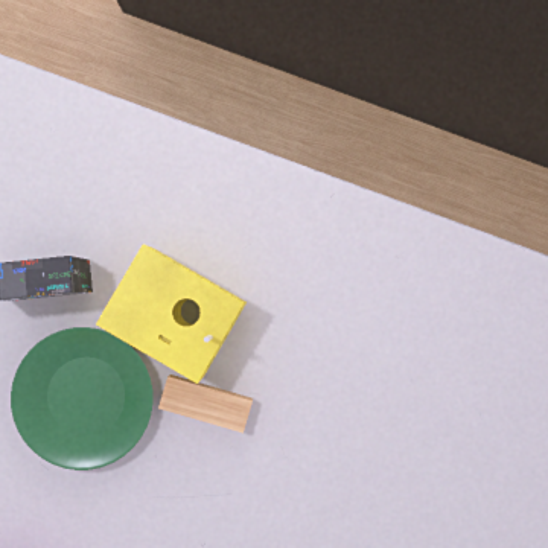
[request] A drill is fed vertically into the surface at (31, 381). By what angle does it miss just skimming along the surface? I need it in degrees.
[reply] 60°
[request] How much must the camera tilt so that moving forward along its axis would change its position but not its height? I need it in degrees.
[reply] 88°
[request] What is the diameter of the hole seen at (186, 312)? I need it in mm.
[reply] 27 millimetres
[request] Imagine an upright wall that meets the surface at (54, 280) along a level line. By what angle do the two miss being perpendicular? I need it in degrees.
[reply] 0°
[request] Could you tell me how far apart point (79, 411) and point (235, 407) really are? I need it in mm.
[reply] 159 millimetres
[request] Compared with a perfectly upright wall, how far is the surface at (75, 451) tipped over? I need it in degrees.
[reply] 60°
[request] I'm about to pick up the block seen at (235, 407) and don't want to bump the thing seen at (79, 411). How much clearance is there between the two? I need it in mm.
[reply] 6 millimetres
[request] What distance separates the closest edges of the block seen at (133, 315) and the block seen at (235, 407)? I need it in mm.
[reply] 7 millimetres
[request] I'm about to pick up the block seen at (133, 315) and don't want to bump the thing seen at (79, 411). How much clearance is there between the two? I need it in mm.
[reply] 6 millimetres
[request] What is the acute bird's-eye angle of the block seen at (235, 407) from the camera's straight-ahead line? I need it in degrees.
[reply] 70°
